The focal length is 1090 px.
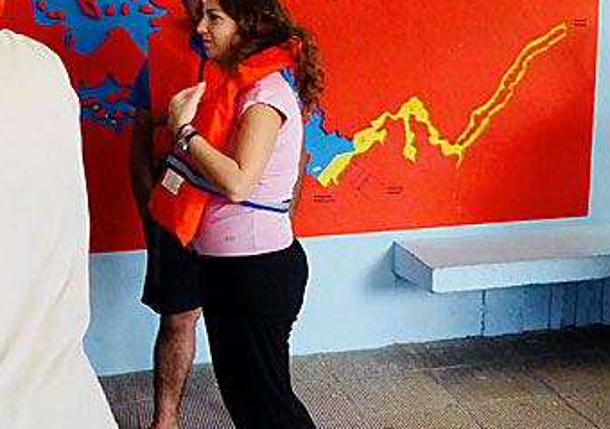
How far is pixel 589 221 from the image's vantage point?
16.7 feet

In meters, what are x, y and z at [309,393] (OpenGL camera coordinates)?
(0.02, -0.72, -4.36)

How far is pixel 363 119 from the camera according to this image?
185 inches

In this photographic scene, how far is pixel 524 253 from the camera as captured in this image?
4.64 m

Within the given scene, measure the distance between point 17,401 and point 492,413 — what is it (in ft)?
9.32

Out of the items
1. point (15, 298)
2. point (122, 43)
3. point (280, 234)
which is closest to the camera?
point (15, 298)

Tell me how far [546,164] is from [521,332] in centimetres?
80

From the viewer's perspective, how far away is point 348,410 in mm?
4188

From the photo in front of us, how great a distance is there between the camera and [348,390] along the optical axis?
4.40m

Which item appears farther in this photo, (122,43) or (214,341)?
(122,43)

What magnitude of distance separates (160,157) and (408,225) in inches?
55.4

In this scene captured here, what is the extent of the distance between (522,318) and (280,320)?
2.42 meters

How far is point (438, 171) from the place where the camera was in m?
4.84

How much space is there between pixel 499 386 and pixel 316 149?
1255mm

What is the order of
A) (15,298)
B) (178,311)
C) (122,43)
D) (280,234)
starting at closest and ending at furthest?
(15,298)
(280,234)
(178,311)
(122,43)

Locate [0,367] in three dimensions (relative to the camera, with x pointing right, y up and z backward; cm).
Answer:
(-41, -21, -153)

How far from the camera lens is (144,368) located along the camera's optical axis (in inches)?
185

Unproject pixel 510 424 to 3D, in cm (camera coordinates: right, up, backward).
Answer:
(77, -79, -400)

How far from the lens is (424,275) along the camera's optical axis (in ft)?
14.8

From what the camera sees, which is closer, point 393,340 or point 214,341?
point 214,341

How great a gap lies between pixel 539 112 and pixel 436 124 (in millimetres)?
502

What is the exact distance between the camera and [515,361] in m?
4.69
